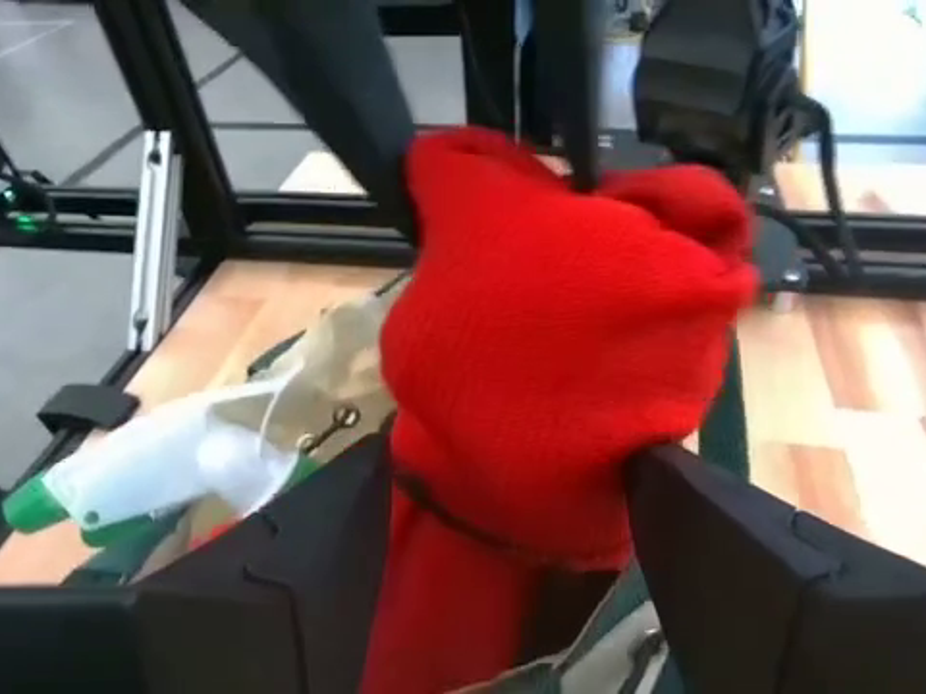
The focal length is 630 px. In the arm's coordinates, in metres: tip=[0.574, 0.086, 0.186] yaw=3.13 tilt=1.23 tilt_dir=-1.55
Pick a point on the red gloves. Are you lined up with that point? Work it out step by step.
Red gloves: pixel (546, 330)
Going straight down, the gripper lands at: (514, 456)
Gap right in the image ≈ 0.005 m
Gap up in the image ≈ 0.004 m
Image right, in the arm's axes = (cos(yaw), sin(yaw)) = (cos(3.13), sin(3.13)) = (-1.000, 0.012)
Image up, in the arm's axes = (-sin(yaw), cos(yaw)) = (-0.012, -1.000)
Move = gap right × image right + gap up × image up = 0.005 × (-1.000, 0.012) + 0.004 × (-0.012, -1.000) = (-0.005, -0.004) m
Target = tip + move = (0.574, 0.086) + (-0.005, -0.004) = (0.569, 0.082) m
Distance to move = √((-0.005)² + (-0.004)²) = 0.006 m
Lined up (within 0.02 m)? 0.006 < 0.02, so yes
